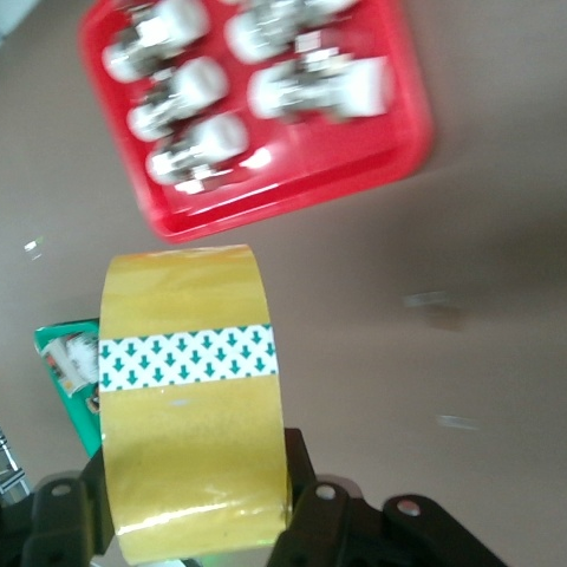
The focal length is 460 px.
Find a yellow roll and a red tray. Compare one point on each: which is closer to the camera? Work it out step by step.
Yellow roll: pixel (194, 437), depth ~ 13.2 cm
Red tray: pixel (310, 162), depth ~ 42.2 cm
Comparison: 13.2 < 42.2
Closer: yellow roll
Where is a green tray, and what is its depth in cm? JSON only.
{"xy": [86, 422], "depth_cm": 90.1}
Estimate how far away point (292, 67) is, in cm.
35.8
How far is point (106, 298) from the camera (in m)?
0.145
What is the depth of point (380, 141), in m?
0.373
